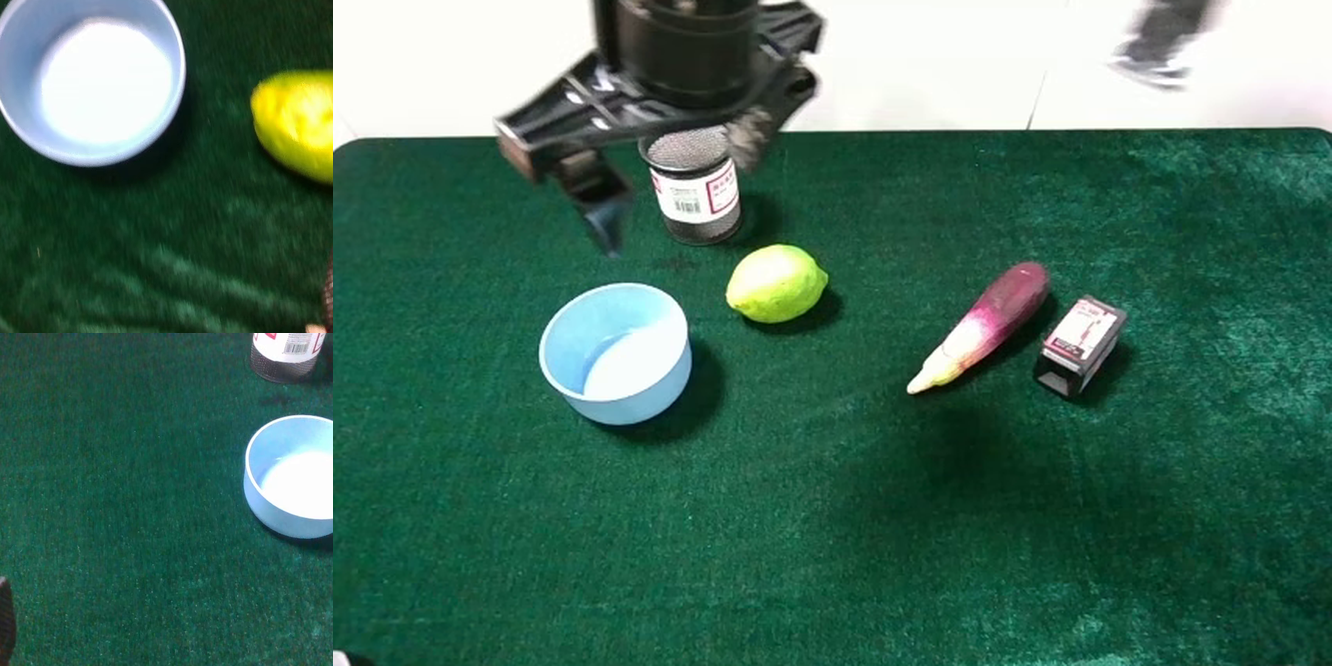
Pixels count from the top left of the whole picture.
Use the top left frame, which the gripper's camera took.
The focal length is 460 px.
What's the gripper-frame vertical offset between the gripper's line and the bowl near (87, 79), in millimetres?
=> 8 millimetres up
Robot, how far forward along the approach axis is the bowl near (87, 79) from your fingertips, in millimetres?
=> 219 millimetres
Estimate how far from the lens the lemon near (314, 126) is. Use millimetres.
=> 263 millimetres
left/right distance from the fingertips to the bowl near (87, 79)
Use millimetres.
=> 31 millimetres to the left
